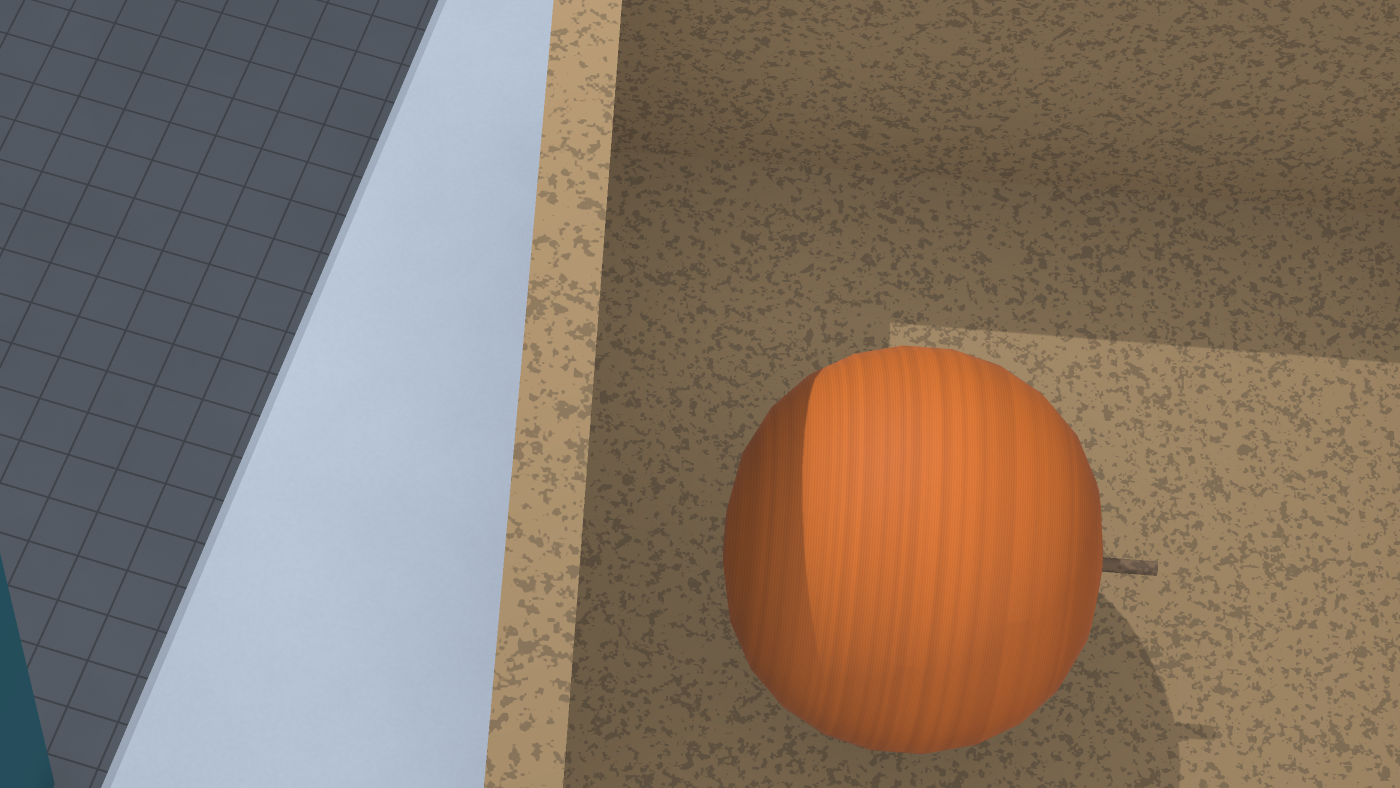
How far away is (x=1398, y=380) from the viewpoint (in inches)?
24.48

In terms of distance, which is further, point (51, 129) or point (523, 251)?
point (51, 129)

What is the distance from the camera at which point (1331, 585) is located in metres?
0.60

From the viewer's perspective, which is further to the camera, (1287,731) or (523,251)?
(523,251)

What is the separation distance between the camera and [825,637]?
0.53m

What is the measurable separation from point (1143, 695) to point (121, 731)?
92.1 cm

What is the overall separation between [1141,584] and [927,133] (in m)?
0.10

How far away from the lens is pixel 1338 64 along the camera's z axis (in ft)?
1.97

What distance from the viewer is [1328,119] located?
2.020ft

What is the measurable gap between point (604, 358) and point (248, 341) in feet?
3.13

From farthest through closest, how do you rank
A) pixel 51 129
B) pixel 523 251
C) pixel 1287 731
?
pixel 51 129 → pixel 523 251 → pixel 1287 731

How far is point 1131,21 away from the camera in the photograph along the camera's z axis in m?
0.59

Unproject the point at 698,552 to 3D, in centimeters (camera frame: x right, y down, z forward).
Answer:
(0.0, 2.9, 59.2)

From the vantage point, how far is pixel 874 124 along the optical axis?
2.047 feet

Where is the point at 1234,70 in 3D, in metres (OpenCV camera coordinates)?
(0.099, -0.060, 0.604)

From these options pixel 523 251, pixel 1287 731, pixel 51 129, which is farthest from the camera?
pixel 51 129

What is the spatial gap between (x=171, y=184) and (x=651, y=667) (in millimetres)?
1048

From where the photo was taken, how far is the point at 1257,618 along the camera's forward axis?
593mm

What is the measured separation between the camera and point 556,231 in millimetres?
425

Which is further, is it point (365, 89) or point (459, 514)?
point (365, 89)

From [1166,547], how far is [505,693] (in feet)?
0.77

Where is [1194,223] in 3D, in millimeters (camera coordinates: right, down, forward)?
(97, -33, 637)

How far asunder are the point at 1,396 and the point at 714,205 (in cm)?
94.7
